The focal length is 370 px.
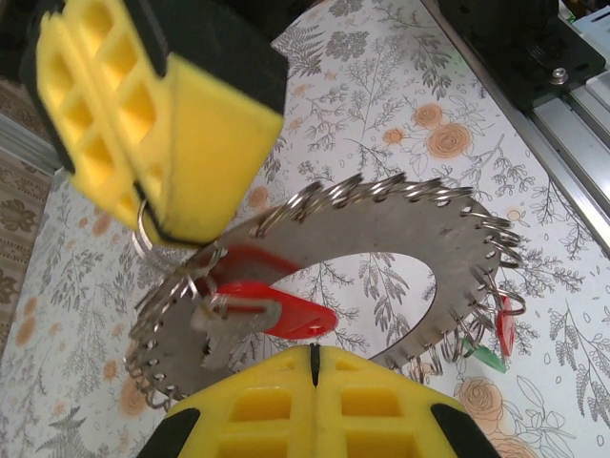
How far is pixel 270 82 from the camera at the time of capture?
0.103m

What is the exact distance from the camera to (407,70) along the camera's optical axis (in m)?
0.411

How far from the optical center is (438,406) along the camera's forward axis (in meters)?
0.063

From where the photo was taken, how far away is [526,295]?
0.260 metres

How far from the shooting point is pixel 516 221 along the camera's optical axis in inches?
11.23

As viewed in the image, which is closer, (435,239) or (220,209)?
(220,209)

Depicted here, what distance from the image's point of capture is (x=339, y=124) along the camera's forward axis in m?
0.421

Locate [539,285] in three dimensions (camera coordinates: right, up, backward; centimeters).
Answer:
(16.3, -3.9, -25.9)

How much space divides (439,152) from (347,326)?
181 mm

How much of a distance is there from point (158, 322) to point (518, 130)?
12.99 inches

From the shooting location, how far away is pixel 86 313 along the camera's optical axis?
0.479m

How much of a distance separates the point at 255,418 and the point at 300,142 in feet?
1.279

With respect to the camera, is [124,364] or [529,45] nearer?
[529,45]

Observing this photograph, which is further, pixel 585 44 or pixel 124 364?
pixel 124 364

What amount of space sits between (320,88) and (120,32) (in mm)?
411

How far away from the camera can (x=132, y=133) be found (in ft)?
0.281

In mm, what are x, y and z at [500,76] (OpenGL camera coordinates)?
(179, 142, -341)
